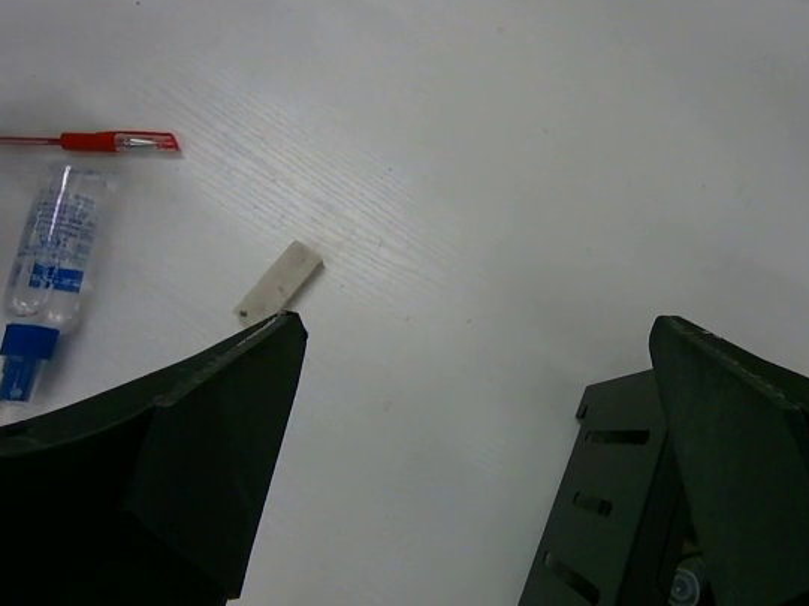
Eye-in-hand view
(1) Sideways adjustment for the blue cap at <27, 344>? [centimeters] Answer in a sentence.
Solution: That's 22.6 cm left.
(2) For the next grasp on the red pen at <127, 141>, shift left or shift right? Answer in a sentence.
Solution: I'd say left.
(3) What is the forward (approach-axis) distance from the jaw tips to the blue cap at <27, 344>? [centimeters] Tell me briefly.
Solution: Roughly 7.1 cm.
